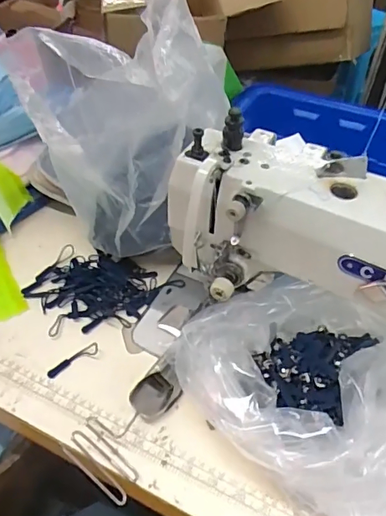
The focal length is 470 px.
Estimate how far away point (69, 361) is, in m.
0.496
